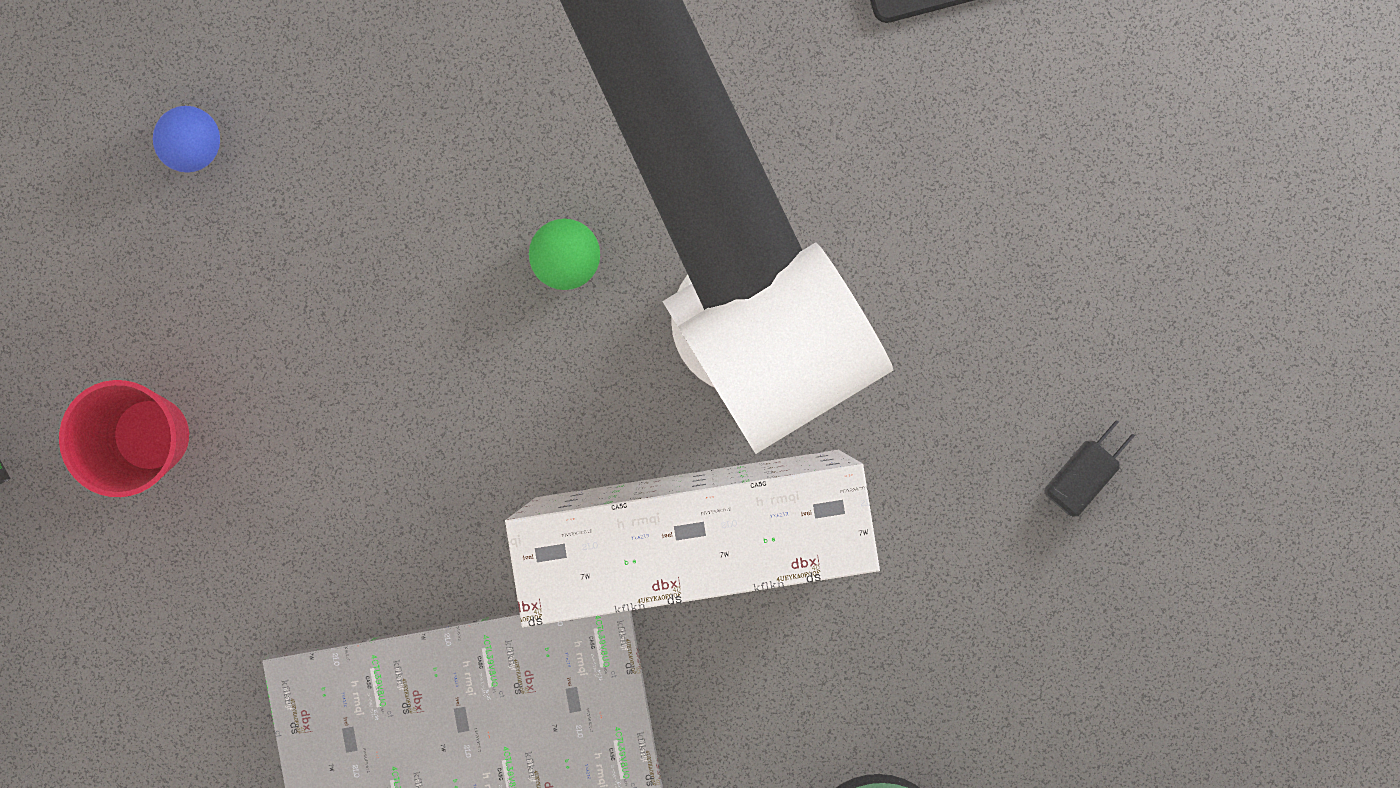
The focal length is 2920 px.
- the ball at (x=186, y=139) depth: 6 feet
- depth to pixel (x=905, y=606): 6 feet
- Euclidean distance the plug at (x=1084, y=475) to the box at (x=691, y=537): 1 foot
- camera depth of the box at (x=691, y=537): 5 feet
